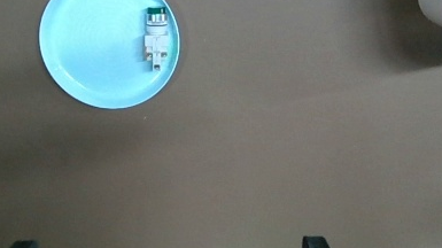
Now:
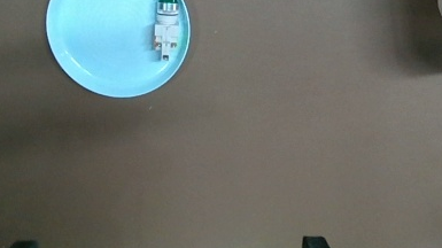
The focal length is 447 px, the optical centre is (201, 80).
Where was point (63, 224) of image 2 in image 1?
[65, 238]
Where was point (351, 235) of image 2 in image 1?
[350, 233]
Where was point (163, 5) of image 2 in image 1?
[152, 16]
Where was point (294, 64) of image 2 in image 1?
[283, 67]
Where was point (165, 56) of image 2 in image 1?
[157, 66]
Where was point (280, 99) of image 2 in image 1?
[272, 102]
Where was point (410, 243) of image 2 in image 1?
[409, 238]
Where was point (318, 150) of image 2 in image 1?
[312, 151]
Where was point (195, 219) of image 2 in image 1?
[195, 226]
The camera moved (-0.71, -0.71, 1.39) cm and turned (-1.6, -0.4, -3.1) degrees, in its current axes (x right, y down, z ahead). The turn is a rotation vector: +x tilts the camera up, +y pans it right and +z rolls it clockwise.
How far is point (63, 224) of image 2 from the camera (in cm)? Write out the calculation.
Same point in image 1: (65, 238)
Lens distortion: small
Corrected for the turn = (65, 238) rotated by (1.6, 0.4, 3.1) degrees = (62, 216)
Disparity in y = 216 - 224 = -8 px, too small to triangulate
Depth by eye ~ 68.4 cm
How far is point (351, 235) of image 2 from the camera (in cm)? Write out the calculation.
Same point in image 1: (350, 233)
Lens distortion: small
Corrected for the turn = (350, 233) rotated by (1.6, 0.4, 3.1) degrees = (344, 227)
Disparity in y = 227 - 235 = -8 px, too small to triangulate
Depth by eye ~ 69.2 cm
